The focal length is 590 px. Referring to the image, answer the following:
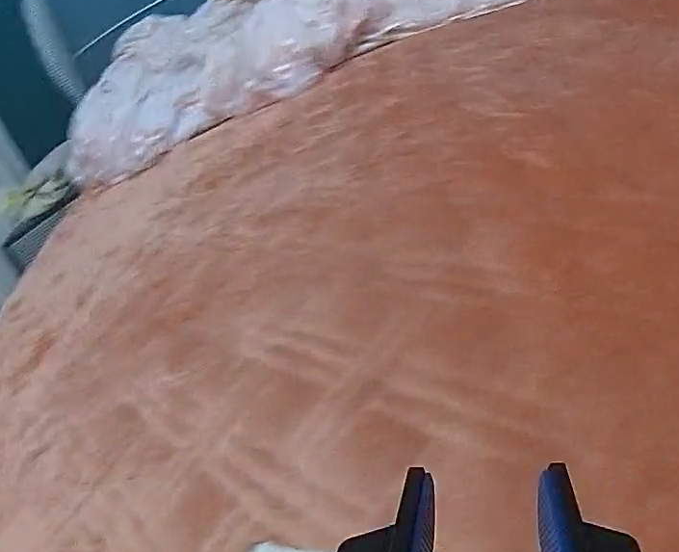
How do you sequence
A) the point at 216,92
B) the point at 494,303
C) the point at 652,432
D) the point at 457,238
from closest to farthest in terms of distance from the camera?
1. the point at 652,432
2. the point at 494,303
3. the point at 457,238
4. the point at 216,92

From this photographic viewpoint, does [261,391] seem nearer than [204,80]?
Yes

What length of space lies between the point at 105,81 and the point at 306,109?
786mm

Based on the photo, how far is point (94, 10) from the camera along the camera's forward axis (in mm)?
1601

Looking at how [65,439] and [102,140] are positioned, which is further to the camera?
[102,140]

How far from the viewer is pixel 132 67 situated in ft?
4.562

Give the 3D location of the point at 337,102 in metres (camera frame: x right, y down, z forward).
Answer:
(-0.012, -0.287, 0.968)

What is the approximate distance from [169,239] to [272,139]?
0.262 metres

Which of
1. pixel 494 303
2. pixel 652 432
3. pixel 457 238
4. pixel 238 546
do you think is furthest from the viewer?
pixel 457 238

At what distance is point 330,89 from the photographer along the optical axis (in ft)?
3.544

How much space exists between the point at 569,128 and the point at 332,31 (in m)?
0.789

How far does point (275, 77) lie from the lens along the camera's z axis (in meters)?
1.201

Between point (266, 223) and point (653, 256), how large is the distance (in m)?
0.435

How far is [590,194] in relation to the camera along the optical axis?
0.424m

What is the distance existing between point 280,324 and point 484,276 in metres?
0.170

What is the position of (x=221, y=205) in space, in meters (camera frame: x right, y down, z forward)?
(-0.163, -0.097, 0.809)

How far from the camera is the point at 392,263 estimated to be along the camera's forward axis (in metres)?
0.471

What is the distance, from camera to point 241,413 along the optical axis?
1.346ft

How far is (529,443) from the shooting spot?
27.5 cm

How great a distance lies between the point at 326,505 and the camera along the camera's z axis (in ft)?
1.007

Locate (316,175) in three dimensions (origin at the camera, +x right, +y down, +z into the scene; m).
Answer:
(-0.030, -0.120, 0.718)

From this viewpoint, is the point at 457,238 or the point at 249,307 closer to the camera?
the point at 457,238

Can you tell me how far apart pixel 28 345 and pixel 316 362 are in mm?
572
